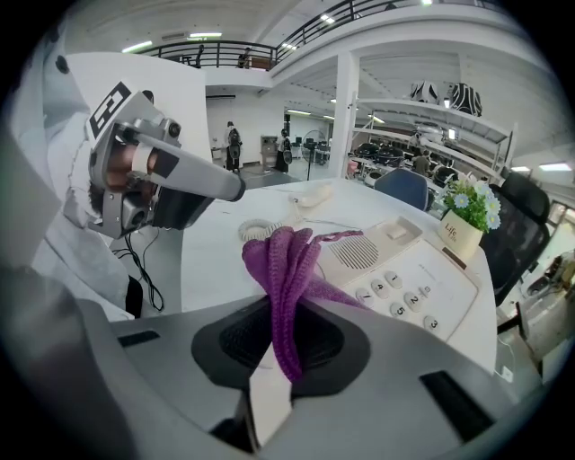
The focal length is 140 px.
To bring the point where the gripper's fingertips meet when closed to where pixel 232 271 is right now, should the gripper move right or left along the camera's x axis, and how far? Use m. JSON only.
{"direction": "left", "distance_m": 0.067}

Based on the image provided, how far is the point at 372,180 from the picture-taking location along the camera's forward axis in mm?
1687

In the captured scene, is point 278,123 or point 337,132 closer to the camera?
point 337,132

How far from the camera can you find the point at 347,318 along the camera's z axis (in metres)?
0.06

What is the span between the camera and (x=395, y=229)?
0.16 m

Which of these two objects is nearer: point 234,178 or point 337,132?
point 234,178

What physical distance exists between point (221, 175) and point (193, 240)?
7.28 inches

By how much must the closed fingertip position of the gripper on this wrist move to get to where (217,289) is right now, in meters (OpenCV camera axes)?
(-0.078, 0.024, 0.043)

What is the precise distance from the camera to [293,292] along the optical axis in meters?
0.09

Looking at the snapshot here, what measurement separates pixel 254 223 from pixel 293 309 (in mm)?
200

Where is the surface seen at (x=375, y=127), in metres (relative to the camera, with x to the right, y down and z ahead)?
(3.493, -3.937, 3.972)

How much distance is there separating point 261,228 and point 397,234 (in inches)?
8.75

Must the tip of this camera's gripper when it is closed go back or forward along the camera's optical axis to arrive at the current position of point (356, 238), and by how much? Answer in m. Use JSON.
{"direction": "forward", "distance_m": 0.059}

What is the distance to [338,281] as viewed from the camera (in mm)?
128

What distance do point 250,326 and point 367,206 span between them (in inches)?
16.81

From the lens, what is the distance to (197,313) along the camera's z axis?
0.06 m

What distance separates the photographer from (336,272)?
0.14 meters

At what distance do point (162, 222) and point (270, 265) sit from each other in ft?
0.46

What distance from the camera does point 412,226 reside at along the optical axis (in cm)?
15.4

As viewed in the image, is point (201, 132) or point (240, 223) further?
point (201, 132)

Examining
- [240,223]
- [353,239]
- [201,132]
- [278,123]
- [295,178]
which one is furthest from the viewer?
[278,123]

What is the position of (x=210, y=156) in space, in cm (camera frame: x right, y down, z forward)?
(-120.3, -113.6, 184.9)

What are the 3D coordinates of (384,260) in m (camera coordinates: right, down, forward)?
(0.108, 0.036, 0.129)

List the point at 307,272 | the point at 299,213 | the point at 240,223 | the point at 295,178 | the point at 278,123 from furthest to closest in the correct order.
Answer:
the point at 278,123 → the point at 295,178 → the point at 299,213 → the point at 240,223 → the point at 307,272

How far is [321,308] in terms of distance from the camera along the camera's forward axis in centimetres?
7.6

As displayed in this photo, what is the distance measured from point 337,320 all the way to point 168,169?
15.0 cm

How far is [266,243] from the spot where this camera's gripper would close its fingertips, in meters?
0.04
